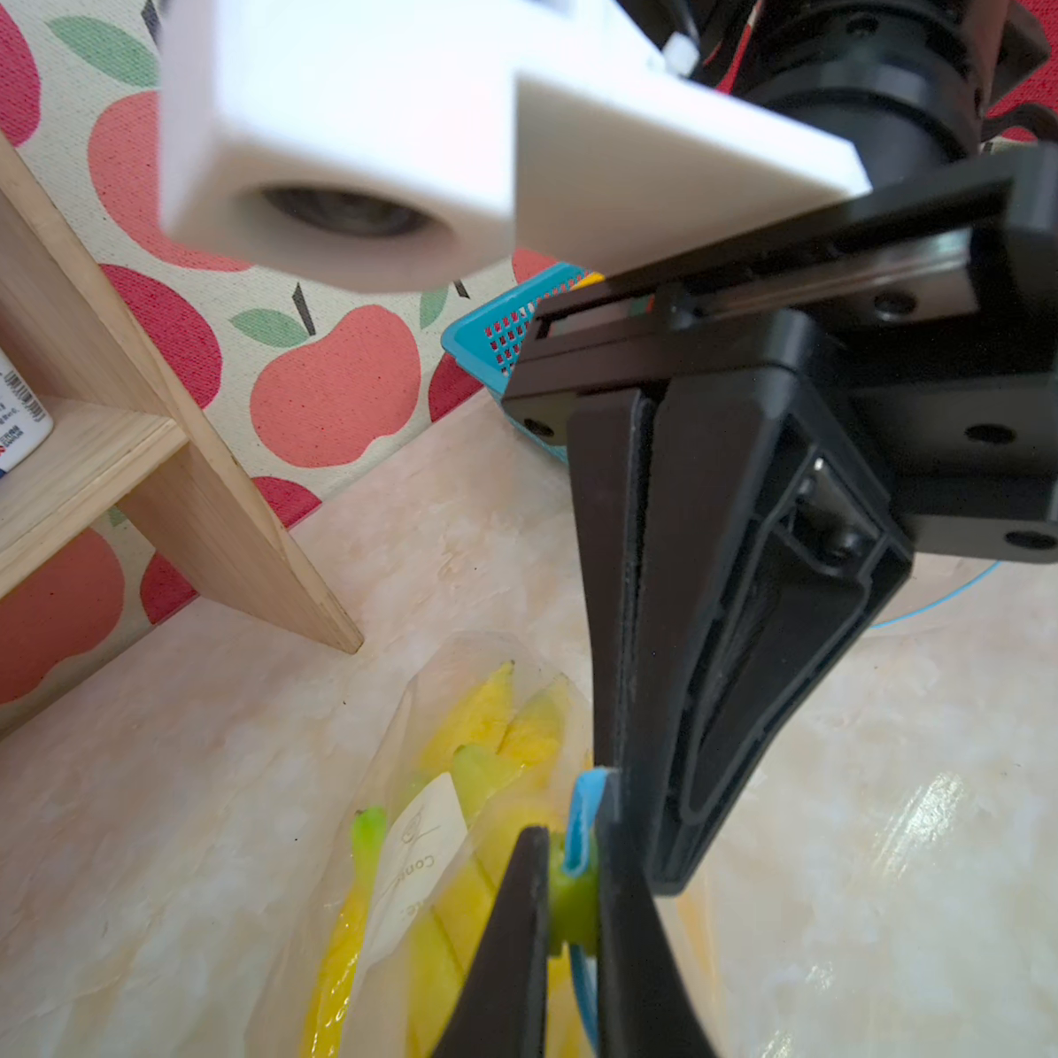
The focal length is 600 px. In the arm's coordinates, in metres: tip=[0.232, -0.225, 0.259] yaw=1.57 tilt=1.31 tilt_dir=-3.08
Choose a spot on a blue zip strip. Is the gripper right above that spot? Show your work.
Blue zip strip: at (584, 814)
Going straight down, the gripper lands at: (574, 851)
Error right in the image ≈ 0.004 m
Error up in the image ≈ 0.001 m
Image right, in the arm's axes = (cos(yaw), sin(yaw)) = (cos(1.57), sin(1.57)) = (0.001, 1.000)
Image up, in the arm's axes = (-sin(yaw), cos(yaw)) = (-1.000, 0.001)
Move = error right * image right + error up * image up = 0.004 * (0.001, 1.000) + 0.001 * (-1.000, 0.001) = (-0.001, 0.004) m
Goal = tip + move = (0.232, -0.225) + (-0.001, 0.004) = (0.231, -0.221) m
Distance to move = sqrt((-0.001)^2 + 0.004^2) = 0.004 m
Lined up (within 0.02 m)? 0.004 < 0.02, so yes
